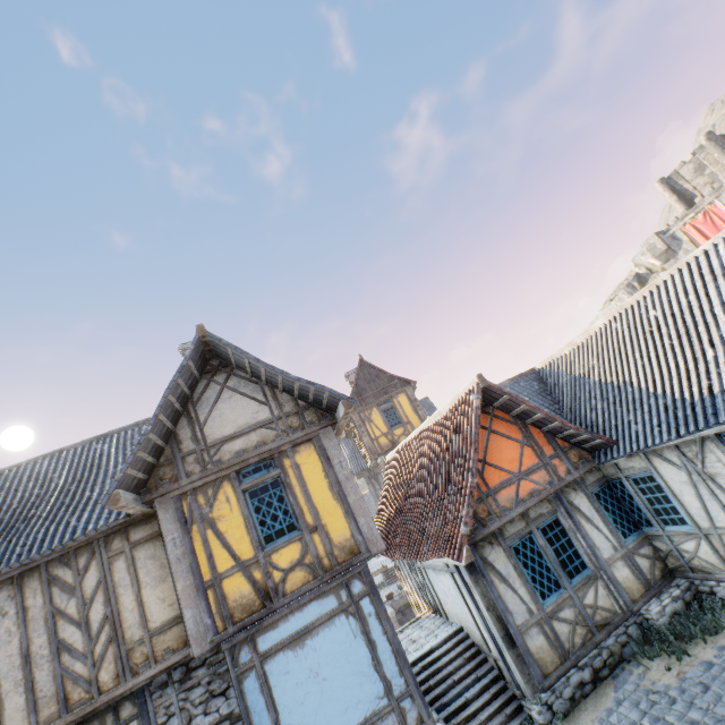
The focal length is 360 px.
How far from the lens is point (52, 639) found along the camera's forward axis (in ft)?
23.0

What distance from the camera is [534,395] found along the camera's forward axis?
461 inches

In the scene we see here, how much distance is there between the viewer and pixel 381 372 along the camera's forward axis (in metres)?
23.0

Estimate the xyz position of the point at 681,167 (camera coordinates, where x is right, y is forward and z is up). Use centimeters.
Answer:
(3161, 3594, 1937)

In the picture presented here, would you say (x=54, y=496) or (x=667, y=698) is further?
(x=54, y=496)

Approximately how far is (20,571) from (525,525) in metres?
10.8

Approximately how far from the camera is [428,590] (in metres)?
10.4

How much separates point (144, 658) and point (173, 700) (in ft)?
3.75

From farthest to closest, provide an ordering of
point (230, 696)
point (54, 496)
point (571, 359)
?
point (571, 359) → point (54, 496) → point (230, 696)

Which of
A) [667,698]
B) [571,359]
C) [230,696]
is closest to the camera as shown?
[667,698]

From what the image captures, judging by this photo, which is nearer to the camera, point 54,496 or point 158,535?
point 158,535

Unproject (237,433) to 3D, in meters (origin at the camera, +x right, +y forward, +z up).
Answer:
(-2.91, 8.41, -1.64)

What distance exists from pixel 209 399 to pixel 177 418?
2.60 ft

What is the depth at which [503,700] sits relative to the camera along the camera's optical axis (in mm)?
7363

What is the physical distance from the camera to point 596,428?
30.3 feet

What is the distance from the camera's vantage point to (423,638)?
941cm

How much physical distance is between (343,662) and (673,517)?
25.3ft

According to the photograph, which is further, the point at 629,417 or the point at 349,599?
the point at 629,417

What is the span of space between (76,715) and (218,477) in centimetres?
461

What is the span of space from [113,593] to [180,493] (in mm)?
2365

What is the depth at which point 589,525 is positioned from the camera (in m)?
8.70

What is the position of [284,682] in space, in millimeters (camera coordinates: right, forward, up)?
(-1416, 6617, -5842)

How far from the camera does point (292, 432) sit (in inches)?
340
